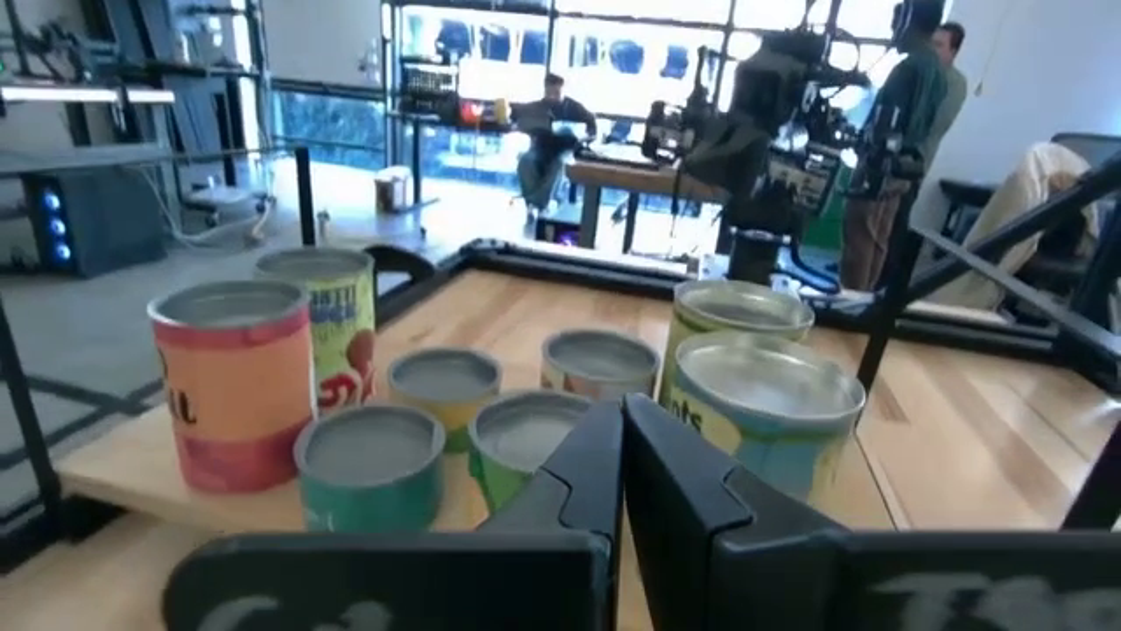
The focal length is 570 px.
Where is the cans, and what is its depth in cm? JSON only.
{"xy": [230, 386], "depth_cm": 24.3}
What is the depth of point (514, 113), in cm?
362.8
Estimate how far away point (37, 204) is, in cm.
252.5
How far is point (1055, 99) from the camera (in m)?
3.469
